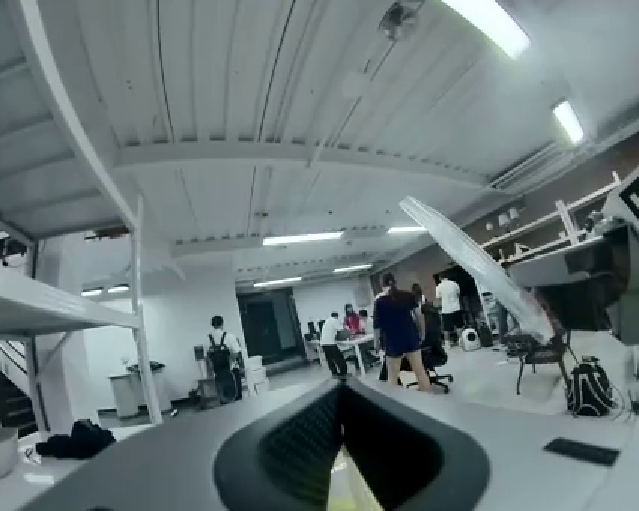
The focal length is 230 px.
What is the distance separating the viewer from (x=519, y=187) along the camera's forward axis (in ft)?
10.579

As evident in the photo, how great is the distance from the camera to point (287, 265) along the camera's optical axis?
448.7 cm

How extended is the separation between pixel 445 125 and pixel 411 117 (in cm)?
48.3

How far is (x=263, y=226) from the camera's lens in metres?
3.493

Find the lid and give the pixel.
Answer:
[483,268]

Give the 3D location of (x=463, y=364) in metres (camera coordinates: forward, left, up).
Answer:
(3.011, -2.319, -1.745)

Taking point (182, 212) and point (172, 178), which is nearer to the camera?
point (172, 178)

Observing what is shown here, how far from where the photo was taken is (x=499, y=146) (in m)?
2.484

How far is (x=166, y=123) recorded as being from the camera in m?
1.451

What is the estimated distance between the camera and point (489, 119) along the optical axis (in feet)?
6.577

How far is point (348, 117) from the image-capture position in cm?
186.5

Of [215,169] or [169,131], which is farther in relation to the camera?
[215,169]

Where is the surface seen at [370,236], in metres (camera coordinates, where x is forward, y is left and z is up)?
(4.250, -0.971, 0.365)

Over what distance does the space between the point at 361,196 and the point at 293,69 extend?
2105 mm

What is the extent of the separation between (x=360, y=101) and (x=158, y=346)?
15.542 ft

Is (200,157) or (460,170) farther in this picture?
(460,170)

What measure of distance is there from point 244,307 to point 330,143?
11.975 feet

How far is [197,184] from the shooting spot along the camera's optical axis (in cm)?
220.6
